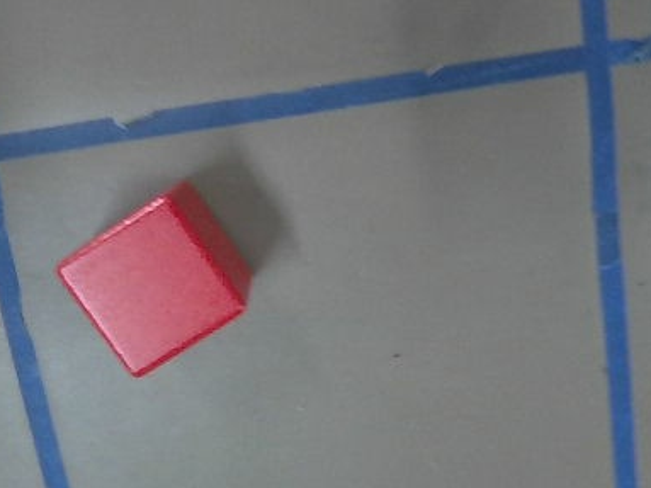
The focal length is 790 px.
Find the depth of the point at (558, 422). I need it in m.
0.34 metres
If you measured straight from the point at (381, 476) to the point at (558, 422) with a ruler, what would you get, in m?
0.08 metres
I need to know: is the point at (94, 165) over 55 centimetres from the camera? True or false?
false
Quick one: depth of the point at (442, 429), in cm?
34 centimetres
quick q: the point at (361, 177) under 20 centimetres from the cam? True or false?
false
